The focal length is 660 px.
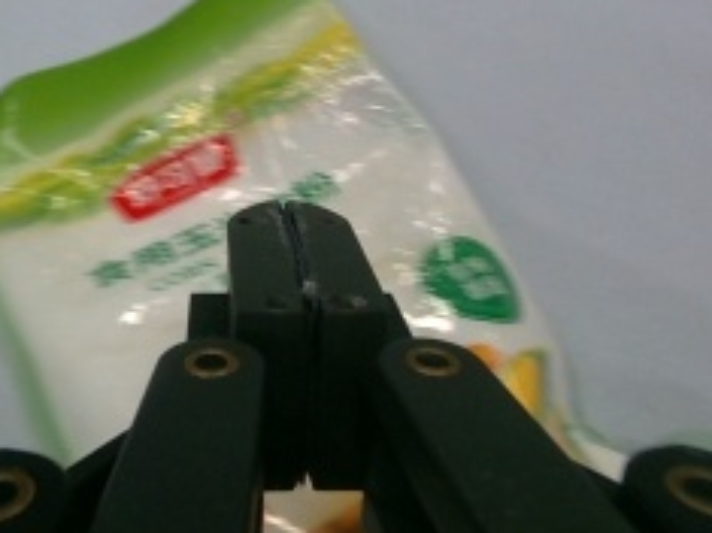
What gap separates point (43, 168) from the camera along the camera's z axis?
18.7cm

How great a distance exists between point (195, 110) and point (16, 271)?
0.071 m

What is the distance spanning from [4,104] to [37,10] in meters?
0.057

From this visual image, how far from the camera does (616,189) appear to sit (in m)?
0.202

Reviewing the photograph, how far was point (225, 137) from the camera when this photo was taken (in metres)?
0.192

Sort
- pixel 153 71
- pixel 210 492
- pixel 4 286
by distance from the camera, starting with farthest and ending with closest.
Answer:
pixel 153 71 > pixel 4 286 > pixel 210 492

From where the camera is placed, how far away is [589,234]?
0.645ft

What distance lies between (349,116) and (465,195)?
41 millimetres

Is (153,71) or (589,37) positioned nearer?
(153,71)

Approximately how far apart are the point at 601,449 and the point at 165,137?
0.143m

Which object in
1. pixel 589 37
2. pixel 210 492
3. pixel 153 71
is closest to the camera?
pixel 210 492

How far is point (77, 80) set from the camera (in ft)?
0.643

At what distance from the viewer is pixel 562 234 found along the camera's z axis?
19.7 centimetres

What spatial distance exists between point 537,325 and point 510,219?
0.105 ft

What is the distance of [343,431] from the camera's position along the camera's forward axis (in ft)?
0.273

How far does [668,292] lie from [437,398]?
14.1cm

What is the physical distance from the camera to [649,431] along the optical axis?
177 millimetres

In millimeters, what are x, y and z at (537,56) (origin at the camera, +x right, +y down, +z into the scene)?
(57, -68, 220)

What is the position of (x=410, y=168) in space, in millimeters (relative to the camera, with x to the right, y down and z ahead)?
(15, -28, 192)

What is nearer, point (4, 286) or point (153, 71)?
point (4, 286)

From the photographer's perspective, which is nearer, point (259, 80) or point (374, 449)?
point (374, 449)

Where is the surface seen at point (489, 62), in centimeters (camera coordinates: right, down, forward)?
(4.2, -6.6, 21.9)

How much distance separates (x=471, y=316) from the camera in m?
0.176
